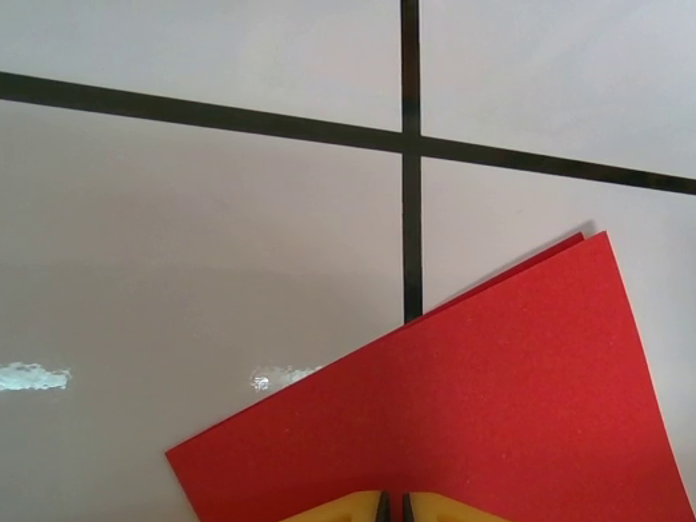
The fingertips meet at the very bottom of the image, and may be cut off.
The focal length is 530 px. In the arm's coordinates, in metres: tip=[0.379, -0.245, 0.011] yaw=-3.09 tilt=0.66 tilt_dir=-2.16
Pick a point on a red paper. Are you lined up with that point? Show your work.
Red paper: at (507, 403)
Going straight down, the gripper lands at: (391, 512)
Offset right in the image ~ 0.025 m
Offset up in the image ~ 0.019 m
Image right, in the arm's axes = (cos(yaw), sin(yaw)) = (cos(-3.09), sin(-3.09)) = (-0.999, -0.052)
Image up, in the arm's axes = (-sin(yaw), cos(yaw)) = (0.052, -0.999)
Move = offset right * image right + offset up * image up = 0.025 * (-0.999, -0.052) + 0.019 * (0.052, -0.999) = (-0.024, -0.020) m
Target = tip + move = (0.379, -0.245) + (-0.024, -0.020) = (0.355, -0.265) m
Distance to move = sqrt((-0.024)**2 + (-0.020)**2) = 0.031 m
Lined up (within 0.02 m)? 0.031 >= 0.02, so no
